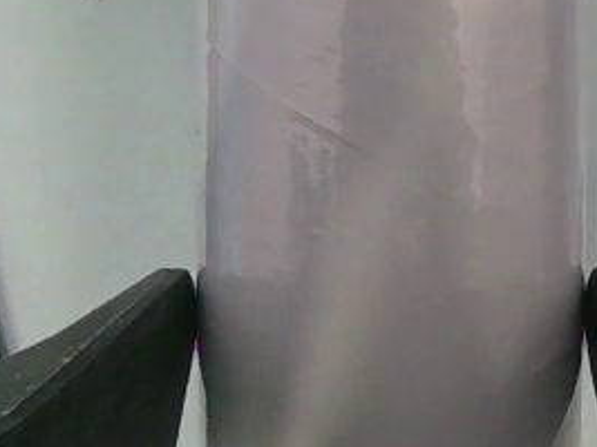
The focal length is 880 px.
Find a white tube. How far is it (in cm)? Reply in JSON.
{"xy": [392, 282], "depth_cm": 13.1}
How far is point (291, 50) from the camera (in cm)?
13.3
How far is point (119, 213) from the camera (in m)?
0.180
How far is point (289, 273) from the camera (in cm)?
13.4
